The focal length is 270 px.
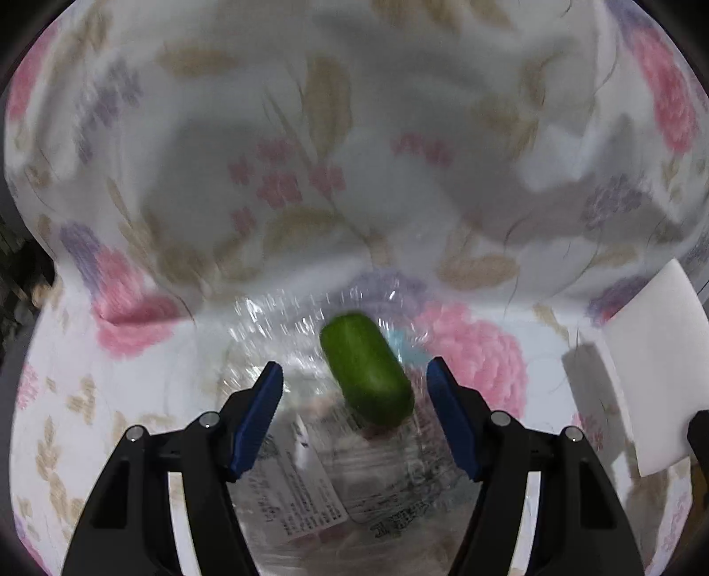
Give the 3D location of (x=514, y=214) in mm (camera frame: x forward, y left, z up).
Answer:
(136, -95, 50)

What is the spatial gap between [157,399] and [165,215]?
114mm

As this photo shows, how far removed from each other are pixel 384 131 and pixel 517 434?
0.124 m

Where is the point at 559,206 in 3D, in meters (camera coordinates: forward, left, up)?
(0.125, -0.125, 0.056)

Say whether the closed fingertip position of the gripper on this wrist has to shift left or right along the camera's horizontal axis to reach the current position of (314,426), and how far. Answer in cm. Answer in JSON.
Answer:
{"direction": "left", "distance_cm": 2.1}

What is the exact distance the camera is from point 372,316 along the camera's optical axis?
178 mm

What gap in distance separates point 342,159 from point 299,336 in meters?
0.113

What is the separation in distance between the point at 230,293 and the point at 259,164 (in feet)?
0.307

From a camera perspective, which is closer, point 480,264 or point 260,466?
point 260,466

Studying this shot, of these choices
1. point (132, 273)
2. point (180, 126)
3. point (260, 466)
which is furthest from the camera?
point (132, 273)

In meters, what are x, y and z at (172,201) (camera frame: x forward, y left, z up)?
(0.107, 0.090, 0.048)

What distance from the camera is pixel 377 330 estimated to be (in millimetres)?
140

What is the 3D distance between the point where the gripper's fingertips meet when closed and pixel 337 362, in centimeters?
0.9

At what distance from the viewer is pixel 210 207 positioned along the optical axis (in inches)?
4.61

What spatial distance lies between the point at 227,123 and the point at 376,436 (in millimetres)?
162

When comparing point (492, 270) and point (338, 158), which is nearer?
point (338, 158)

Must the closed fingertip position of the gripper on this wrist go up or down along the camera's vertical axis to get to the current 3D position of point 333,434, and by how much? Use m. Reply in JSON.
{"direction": "down", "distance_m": 0.037}

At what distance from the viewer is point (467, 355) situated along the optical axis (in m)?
0.166

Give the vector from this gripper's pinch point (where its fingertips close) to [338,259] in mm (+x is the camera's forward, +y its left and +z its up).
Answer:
(33, 9, 58)

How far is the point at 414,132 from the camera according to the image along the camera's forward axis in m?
0.101

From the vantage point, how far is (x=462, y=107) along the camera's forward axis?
0.089m

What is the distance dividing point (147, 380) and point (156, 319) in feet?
0.159

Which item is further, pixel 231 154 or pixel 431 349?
pixel 431 349

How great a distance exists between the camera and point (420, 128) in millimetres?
100

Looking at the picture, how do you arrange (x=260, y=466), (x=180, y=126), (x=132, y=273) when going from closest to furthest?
(x=180, y=126)
(x=260, y=466)
(x=132, y=273)

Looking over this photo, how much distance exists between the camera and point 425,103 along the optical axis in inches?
3.51

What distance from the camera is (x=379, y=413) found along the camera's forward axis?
0.119 metres
